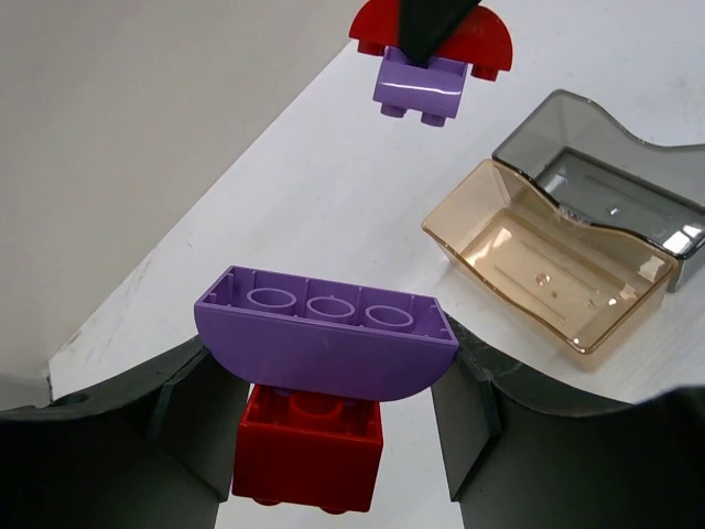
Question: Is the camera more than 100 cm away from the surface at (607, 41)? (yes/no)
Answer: no

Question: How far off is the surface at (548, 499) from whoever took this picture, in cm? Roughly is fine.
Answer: The depth is 6 cm.

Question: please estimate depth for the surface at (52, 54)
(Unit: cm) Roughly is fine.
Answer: 46 cm or so.

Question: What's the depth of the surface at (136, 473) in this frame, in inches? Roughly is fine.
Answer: Close to 3 in.

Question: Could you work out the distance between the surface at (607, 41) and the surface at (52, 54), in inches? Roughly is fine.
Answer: It's about 23 in.

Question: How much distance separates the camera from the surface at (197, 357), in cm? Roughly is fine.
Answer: 10 cm, roughly.

